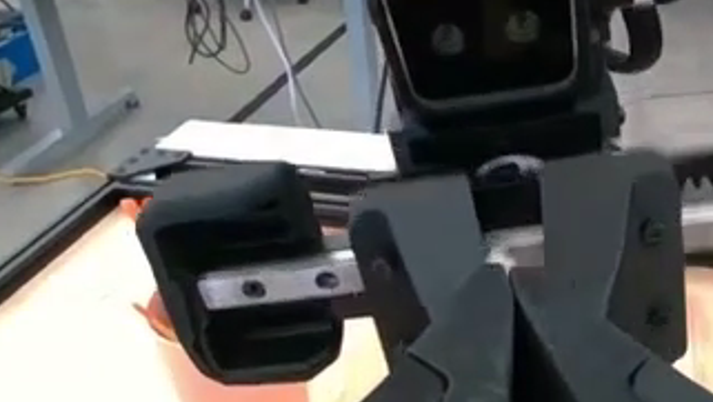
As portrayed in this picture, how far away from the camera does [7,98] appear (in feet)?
10.308

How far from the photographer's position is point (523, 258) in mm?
171

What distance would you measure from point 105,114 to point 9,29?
55.3 cm

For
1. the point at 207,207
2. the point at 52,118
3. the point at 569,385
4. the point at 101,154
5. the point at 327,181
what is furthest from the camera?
the point at 52,118

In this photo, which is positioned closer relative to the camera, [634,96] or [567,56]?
[567,56]

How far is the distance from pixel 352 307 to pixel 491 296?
0.108 metres

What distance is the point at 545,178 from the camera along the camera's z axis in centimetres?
15.3

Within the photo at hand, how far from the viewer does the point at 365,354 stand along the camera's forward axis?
51.5 centimetres

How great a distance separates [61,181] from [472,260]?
2.820 metres

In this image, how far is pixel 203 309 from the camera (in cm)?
19.6

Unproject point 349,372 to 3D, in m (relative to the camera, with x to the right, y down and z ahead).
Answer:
(-0.003, 0.117, 0.502)

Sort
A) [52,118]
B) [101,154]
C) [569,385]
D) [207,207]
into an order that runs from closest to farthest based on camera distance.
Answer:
[569,385] < [207,207] < [101,154] < [52,118]

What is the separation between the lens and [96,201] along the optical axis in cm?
71.5

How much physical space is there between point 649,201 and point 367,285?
0.067 meters

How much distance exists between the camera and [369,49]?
8.114 ft

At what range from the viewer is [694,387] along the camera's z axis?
2.55 inches

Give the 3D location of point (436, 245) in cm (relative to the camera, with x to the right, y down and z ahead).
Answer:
(1.8, 1.0, 15.6)

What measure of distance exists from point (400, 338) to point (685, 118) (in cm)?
291.4

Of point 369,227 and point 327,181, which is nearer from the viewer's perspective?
point 369,227

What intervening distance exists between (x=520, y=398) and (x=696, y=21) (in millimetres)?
4181

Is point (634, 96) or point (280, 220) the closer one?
point (280, 220)

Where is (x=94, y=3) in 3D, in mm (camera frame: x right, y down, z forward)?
(-1656, -1266, 4771)

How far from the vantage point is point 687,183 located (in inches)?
6.61
